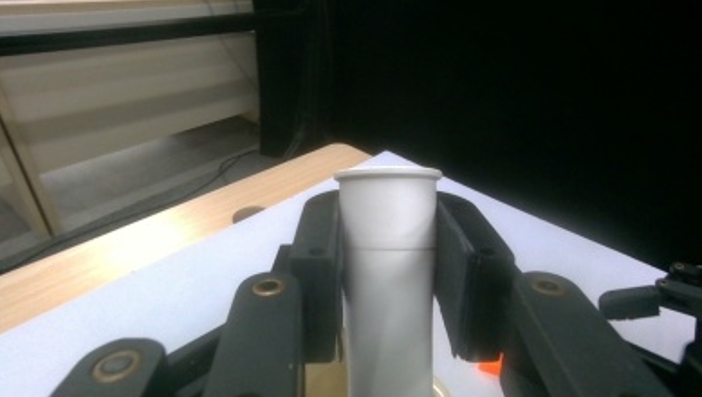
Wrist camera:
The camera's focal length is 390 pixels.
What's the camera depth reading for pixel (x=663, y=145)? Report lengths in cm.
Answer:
Approximately 70.3 cm.
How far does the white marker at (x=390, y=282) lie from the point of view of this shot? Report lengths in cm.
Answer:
Somewhere near 8.6 cm.
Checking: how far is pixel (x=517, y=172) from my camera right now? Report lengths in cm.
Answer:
Close to 93.9 cm.
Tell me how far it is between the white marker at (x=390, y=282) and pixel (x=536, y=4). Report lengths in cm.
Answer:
~89.4 cm
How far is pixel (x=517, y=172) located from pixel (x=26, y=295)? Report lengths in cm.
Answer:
Roughly 92.3 cm in a straight line.
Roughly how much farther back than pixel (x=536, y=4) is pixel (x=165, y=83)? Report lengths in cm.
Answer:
Estimated 67.6 cm.
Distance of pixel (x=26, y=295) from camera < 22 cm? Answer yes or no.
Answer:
No.
